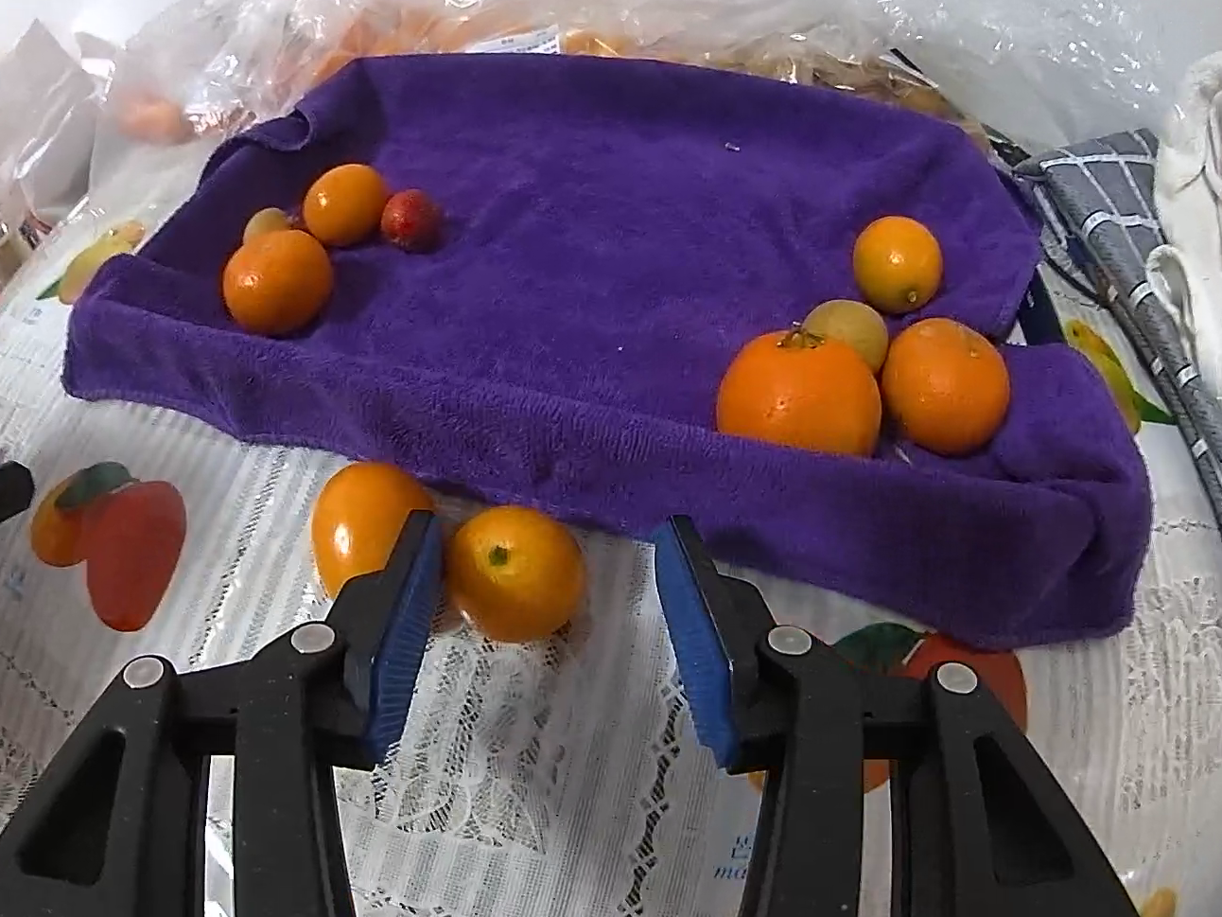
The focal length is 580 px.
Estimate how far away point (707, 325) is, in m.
0.182
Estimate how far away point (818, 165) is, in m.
0.232
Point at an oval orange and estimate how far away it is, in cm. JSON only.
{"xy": [357, 520], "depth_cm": 12.2}
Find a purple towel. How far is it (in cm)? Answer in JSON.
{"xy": [583, 190], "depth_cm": 23.3}
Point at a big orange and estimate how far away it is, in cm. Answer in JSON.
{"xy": [800, 392], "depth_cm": 12.4}
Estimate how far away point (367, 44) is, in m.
0.288
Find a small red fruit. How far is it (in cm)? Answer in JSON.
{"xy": [411, 217], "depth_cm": 20.2}
